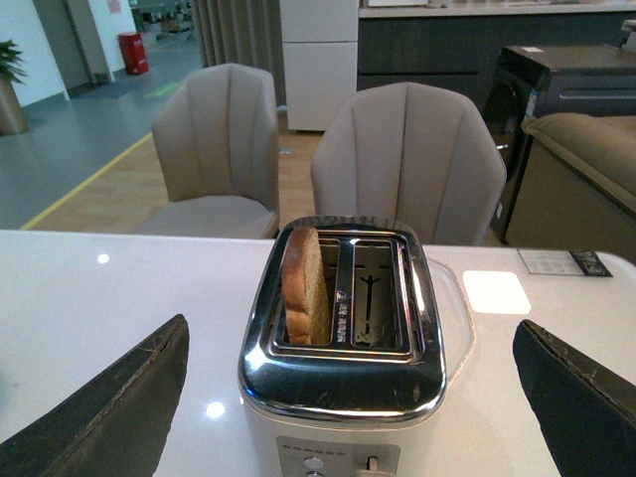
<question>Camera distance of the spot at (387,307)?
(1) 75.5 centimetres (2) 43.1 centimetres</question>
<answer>(2)</answer>
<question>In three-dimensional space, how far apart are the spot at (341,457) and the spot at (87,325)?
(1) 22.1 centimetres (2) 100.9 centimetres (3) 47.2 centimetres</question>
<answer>(3)</answer>
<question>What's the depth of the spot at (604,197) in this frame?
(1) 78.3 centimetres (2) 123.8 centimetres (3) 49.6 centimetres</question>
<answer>(2)</answer>
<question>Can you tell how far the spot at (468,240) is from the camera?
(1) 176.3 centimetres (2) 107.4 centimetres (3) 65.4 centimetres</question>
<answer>(2)</answer>
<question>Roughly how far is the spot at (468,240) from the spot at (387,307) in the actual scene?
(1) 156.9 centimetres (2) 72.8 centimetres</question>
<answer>(2)</answer>
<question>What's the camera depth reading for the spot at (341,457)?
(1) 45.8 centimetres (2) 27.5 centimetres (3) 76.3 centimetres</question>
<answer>(2)</answer>
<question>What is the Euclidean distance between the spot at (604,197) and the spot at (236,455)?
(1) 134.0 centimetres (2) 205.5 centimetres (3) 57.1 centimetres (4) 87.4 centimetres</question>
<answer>(1)</answer>
